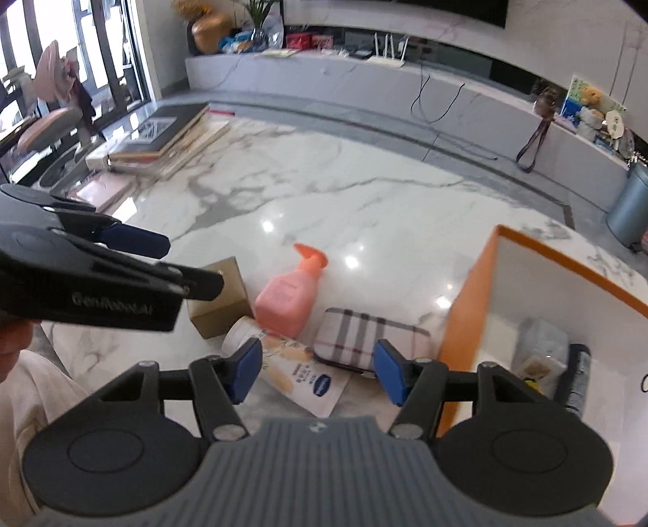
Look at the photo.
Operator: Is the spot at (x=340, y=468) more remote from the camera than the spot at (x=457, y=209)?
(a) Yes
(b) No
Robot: b
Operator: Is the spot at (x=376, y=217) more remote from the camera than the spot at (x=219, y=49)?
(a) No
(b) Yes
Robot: a
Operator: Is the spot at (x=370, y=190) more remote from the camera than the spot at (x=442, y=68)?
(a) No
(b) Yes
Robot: a
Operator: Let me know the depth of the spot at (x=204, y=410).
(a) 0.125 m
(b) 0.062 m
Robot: b
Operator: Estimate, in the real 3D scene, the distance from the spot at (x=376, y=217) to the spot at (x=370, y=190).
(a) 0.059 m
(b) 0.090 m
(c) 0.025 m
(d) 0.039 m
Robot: a
